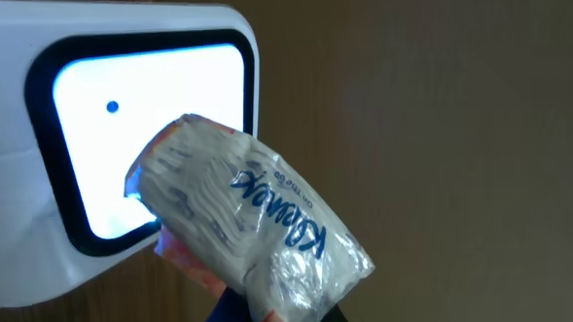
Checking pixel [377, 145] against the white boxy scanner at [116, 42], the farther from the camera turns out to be pixel [377, 145].
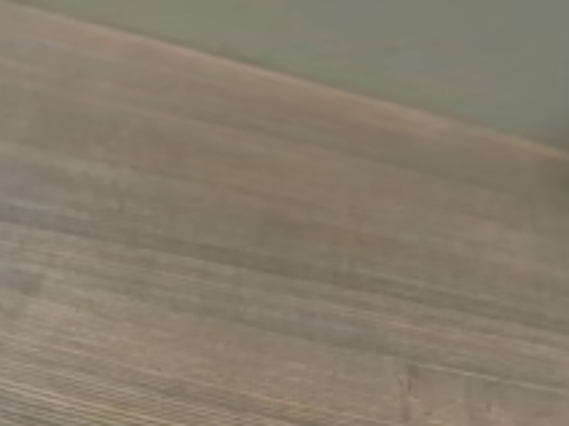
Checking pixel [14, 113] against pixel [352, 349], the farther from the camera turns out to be pixel [14, 113].
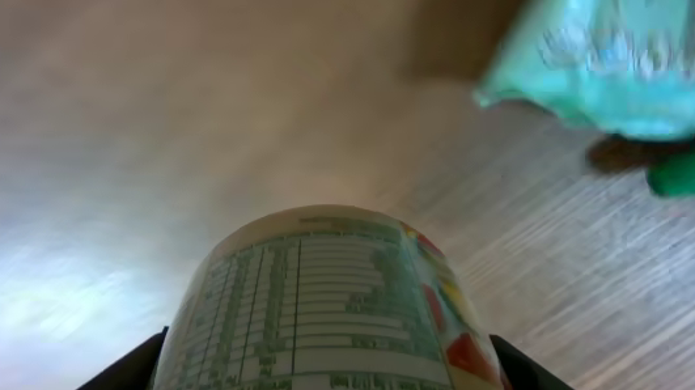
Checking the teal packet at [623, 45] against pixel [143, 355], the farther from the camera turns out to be the teal packet at [623, 45].
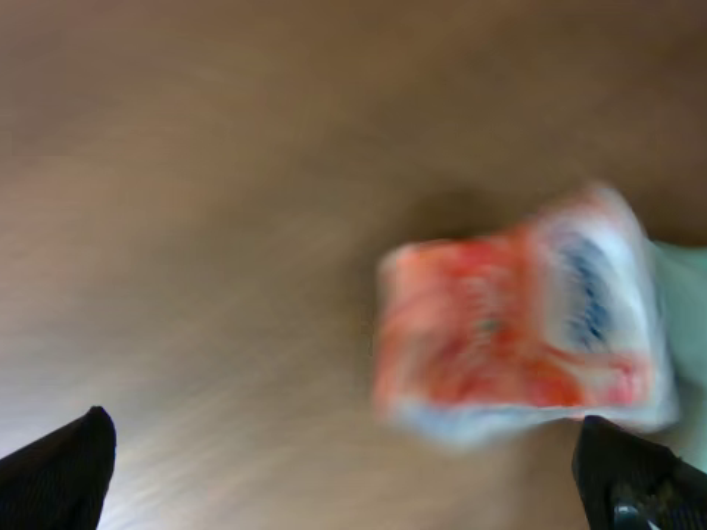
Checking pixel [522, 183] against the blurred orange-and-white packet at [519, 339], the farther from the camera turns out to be pixel [522, 183].
